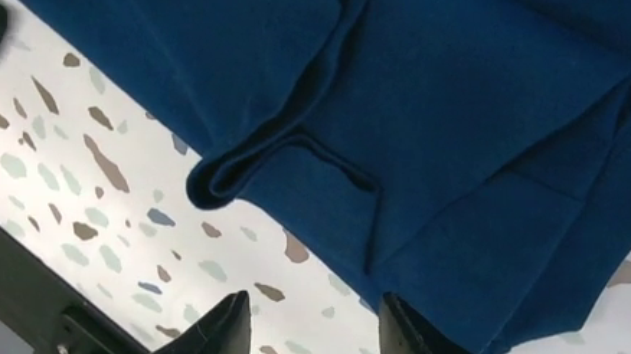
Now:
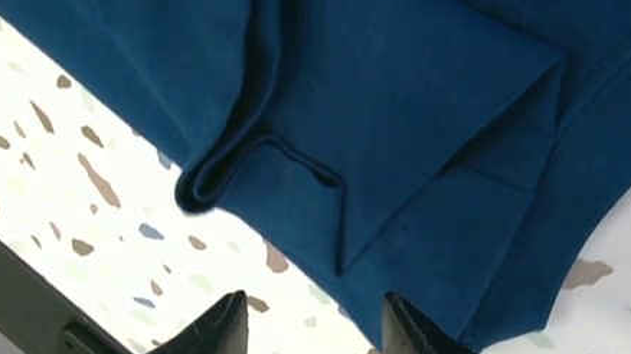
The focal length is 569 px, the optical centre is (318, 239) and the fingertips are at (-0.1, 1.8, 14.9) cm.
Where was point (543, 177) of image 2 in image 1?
[596, 182]
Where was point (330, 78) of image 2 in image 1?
[378, 82]
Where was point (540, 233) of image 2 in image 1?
[587, 237]
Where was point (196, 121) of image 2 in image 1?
[224, 120]
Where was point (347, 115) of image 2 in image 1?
[391, 119]
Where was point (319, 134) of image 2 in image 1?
[357, 135]
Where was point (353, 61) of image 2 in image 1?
[403, 63]
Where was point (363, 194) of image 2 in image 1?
[402, 198]
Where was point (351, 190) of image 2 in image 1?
[389, 193]
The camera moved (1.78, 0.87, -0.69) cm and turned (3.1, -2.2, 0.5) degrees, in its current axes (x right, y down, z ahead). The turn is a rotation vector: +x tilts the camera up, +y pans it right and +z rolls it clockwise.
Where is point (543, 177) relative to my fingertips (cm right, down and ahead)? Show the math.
In image 1: (596, 182)
Lens distortion: small
With the camera's turn undone = (596, 182) rotated by (-3.1, 2.2, -0.5) degrees = (622, 210)
Shift in x = 622 - 543 = 79 px
Pixels from centre = 622 - 318 = 304 px
Depth = (focal length * move right - pixels from centre * move ahead) / shift = (569 * 1.78 - 304 * (-0.69)) / 79 = (1012.82 - (-209.76)) / 79 = 1222.58 / 79 = 15.5 cm
Right of the camera = (x - centre x) * depth / focal length = (543 - 318) * 15.5 / 569 = 6.1 cm
Down from the camera = (y - centre y) * depth / focal length = (177 - 239) * 15.5 / 569 = -1.7 cm
From the fingertips = (right, down, depth) - fingertips = (6.1, -1.7, 15.5) - (-0.1, 1.8, 14.9) = (6.2, -3.5, 0.6) cm
Would closing now pinch that exact spot? no
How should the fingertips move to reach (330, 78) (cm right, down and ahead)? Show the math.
In image 1: (378, 82)
Lens distortion: small
With the camera's turn undone = (378, 82) rotated by (-3.1, 2.2, -0.5) degrees = (398, 113)
Shift in x = 398 - 330 = 68 px
Pixels from centre = 398 - 318 = 80 px
Depth = (focal length * move right - pixels from centre * move ahead) / shift = (569 * 1.78 - 80 * (-0.69)) / 68 = (1012.82 - (-55.2)) / 68 = 1068.02 / 68 = 15.7 cm
Right of the camera = (x - centre x) * depth / focal length = (330 - 318) * 15.7 / 569 = 0.3 cm
Down from the camera = (y - centre y) * depth / focal length = (78 - 239) * 15.7 / 569 = -4.4 cm
From the fingertips = (right, down, depth) - fingertips = (0.3, -4.4, 15.7) - (-0.1, 1.8, 14.9) = (0.4, -6.2, 0.8) cm
Would closing now pinch that exact spot? no
